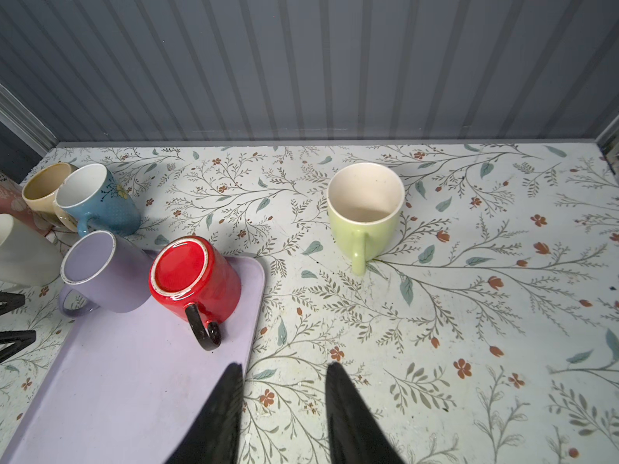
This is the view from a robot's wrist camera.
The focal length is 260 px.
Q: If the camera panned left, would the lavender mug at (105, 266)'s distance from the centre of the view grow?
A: No
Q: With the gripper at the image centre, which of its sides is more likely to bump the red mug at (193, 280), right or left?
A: Left
